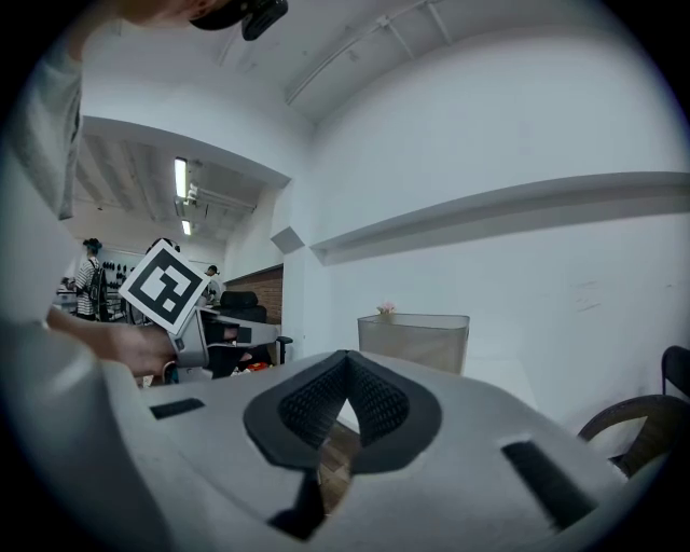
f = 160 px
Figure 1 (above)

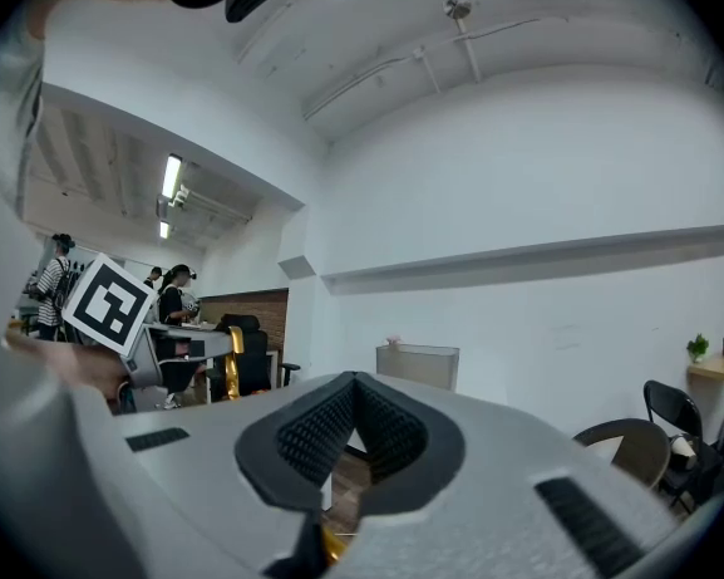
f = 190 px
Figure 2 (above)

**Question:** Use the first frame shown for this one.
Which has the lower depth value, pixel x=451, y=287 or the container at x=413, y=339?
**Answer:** container at x=413, y=339

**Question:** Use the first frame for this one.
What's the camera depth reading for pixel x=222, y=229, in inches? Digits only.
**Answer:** 178.3

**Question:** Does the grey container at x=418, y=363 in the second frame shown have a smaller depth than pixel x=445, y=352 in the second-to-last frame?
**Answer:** no

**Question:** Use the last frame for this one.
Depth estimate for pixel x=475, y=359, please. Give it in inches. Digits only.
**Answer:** 37.7

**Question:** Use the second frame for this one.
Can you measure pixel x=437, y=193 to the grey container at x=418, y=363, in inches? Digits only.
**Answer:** 39.3

